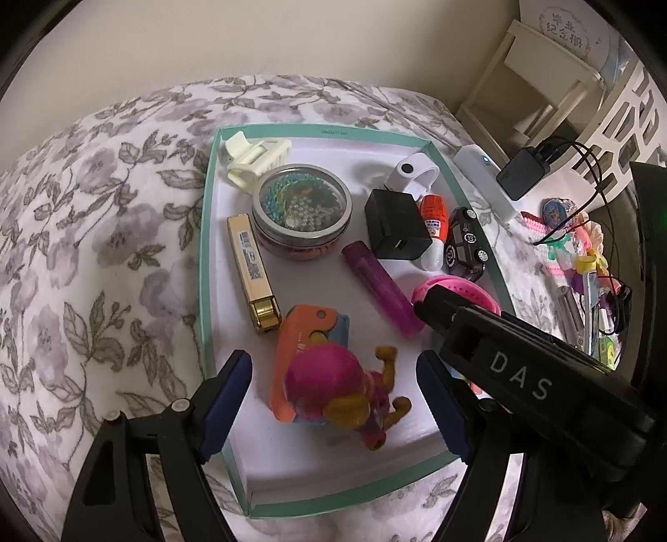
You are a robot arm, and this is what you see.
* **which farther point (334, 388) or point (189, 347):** point (189, 347)
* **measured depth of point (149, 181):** 18.3 centimetres
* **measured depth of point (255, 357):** 15.2 centimetres
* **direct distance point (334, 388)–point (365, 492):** 8.0 centimetres
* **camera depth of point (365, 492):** 11.3 centimetres
